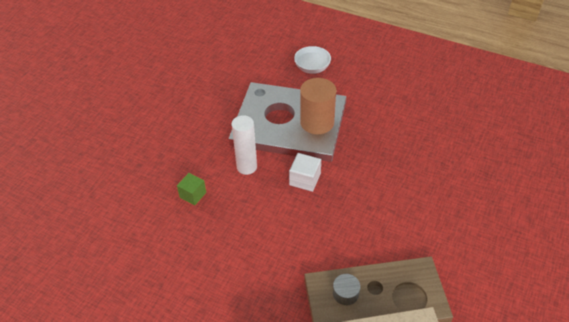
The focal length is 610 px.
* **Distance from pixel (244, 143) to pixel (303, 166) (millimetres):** 78 mm
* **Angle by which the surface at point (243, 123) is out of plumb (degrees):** 90°
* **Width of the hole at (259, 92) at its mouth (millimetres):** 16 mm
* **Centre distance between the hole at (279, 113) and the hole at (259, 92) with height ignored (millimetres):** 50 mm
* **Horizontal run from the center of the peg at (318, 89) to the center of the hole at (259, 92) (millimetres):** 98 mm
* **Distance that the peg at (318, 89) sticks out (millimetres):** 58 mm
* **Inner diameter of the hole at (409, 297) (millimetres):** 37 mm
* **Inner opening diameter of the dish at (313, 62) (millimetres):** 52 mm
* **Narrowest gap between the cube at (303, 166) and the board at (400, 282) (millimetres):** 121 mm
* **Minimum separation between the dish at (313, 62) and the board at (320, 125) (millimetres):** 47 mm
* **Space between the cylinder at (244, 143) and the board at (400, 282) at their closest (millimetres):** 169 mm
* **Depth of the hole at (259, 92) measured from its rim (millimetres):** 6 mm
